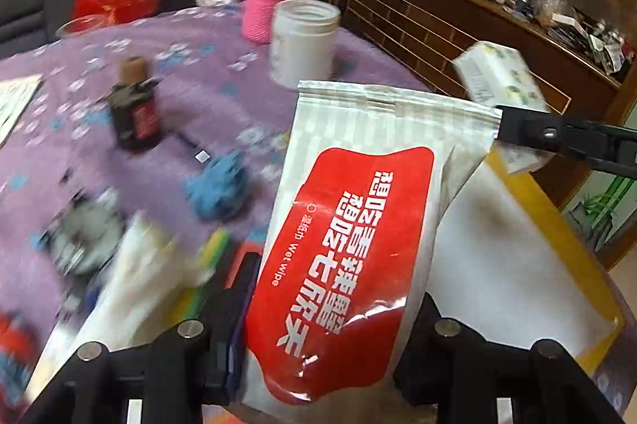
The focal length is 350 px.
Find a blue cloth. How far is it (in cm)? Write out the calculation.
Position in the image: (219, 186)
Edge pixels: (210, 159), (232, 218)
Size in pixels = √((232 − 210)² + (218 − 159)²) = 63 px
Physical size ≈ 5.3 cm
Distance = focal length × physical size / size in pixels = 350 × 5.3 / 63 = 29.4 cm
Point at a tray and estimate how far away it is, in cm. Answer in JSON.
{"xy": [581, 254], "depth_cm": 26.1}
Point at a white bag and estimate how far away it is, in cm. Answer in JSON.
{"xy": [134, 288], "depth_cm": 15.1}
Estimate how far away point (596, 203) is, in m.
0.85
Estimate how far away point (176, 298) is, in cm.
18.7
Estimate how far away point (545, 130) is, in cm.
12.7
